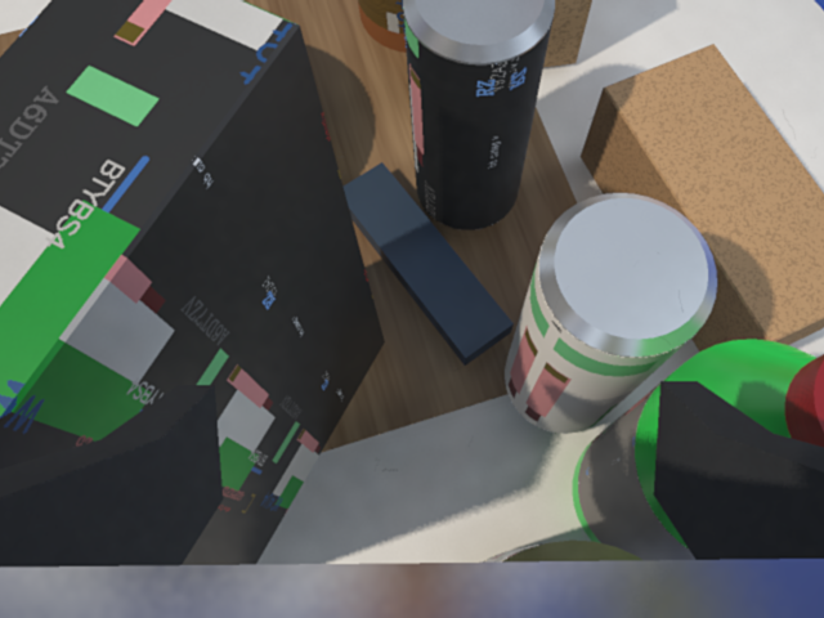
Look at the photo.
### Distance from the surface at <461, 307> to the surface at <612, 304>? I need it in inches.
Around 5 inches

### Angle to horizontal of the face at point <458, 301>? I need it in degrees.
Around 0°

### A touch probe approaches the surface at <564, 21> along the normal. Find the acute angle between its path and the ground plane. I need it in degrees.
Around 0°

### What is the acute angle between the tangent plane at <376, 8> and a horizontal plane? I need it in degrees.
Around 90°

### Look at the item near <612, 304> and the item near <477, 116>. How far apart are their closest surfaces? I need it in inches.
Around 2 inches

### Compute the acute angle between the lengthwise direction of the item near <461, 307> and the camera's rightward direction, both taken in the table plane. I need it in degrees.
Around 55°

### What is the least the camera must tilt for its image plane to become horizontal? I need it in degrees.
Around 20°

